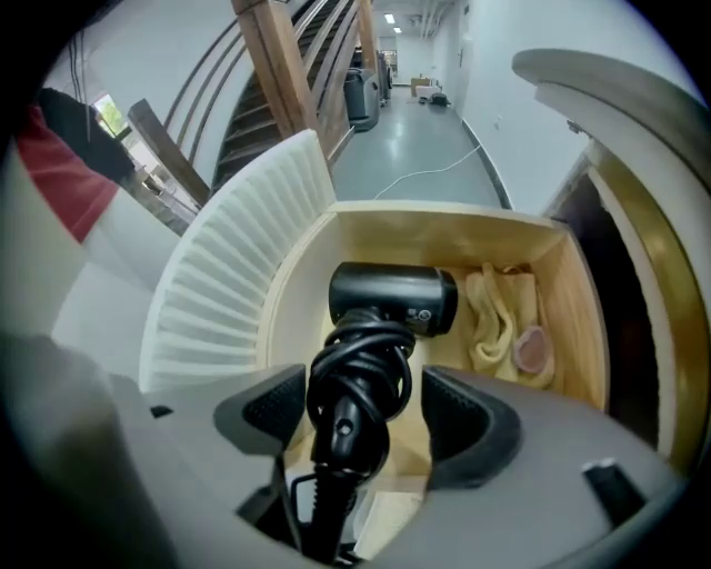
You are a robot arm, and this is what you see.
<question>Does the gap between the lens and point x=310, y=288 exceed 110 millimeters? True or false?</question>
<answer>True</answer>
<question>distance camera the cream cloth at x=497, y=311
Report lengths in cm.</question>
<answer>16.2 centimeters</answer>
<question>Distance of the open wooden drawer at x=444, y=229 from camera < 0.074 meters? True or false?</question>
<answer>False</answer>
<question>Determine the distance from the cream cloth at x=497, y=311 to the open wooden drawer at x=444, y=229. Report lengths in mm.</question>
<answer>115 millimeters</answer>
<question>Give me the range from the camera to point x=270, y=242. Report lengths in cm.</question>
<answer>12.3 centimeters</answer>
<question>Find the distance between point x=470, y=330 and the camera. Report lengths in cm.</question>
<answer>17.7 centimeters</answer>
